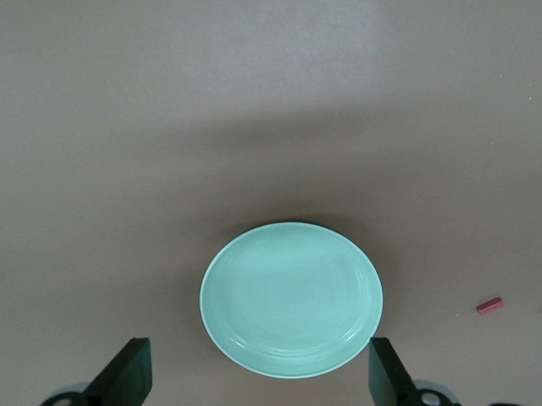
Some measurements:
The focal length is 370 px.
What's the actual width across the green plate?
around 19.5 centimeters
